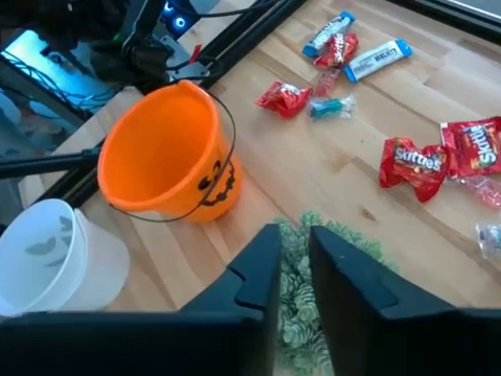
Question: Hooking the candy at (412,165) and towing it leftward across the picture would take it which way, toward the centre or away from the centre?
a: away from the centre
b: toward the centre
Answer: b: toward the centre

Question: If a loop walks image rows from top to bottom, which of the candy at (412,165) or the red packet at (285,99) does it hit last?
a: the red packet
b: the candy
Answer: b: the candy

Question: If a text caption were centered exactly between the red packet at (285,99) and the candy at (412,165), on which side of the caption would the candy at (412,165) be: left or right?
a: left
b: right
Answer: b: right

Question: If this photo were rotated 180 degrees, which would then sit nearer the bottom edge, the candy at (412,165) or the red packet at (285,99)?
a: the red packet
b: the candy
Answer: a: the red packet

